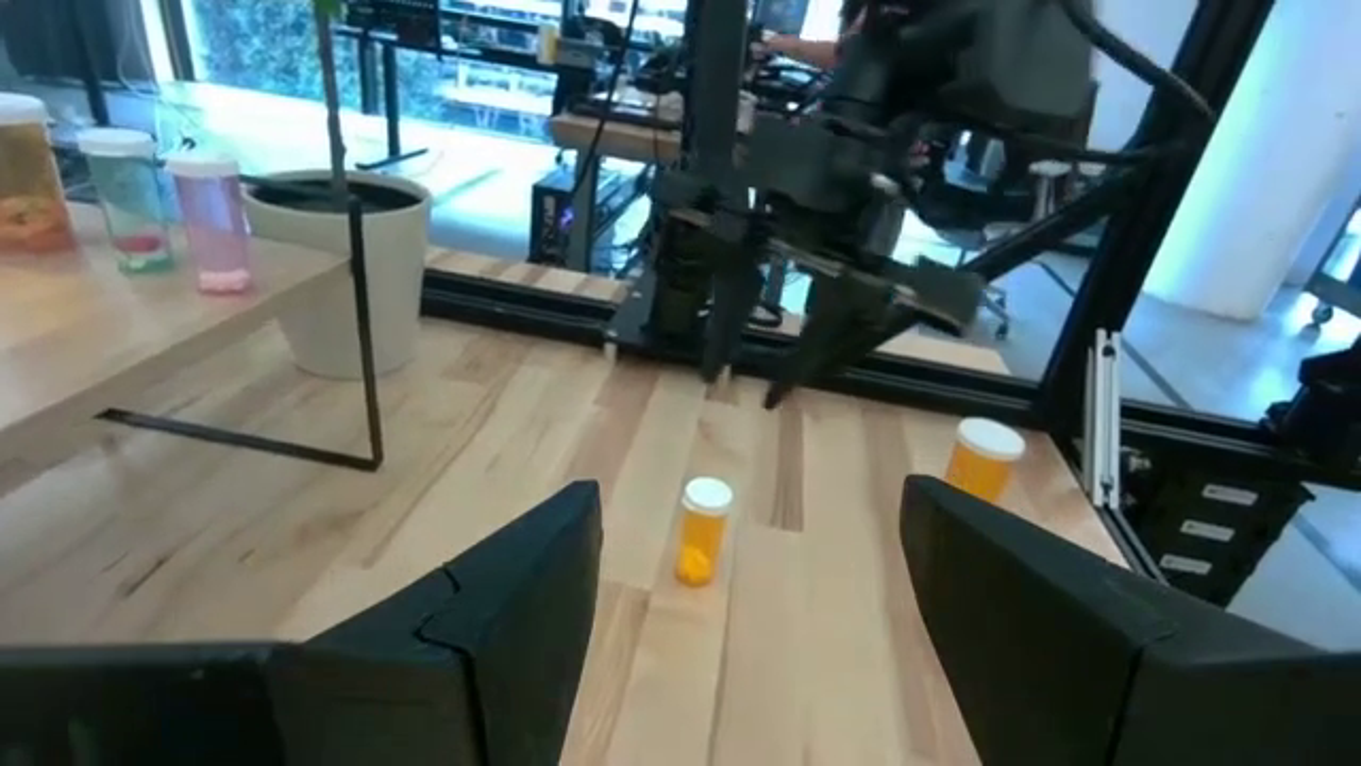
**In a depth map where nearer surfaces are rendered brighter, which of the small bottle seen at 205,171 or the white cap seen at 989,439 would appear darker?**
the white cap

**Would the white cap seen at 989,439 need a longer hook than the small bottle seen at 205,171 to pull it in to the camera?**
yes

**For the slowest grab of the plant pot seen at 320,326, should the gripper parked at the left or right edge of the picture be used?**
right

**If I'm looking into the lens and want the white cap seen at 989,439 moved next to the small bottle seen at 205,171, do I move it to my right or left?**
right

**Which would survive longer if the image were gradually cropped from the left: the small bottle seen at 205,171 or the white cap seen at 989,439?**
the white cap

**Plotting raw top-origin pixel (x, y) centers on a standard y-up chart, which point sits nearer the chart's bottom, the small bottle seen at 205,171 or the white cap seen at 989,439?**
the small bottle

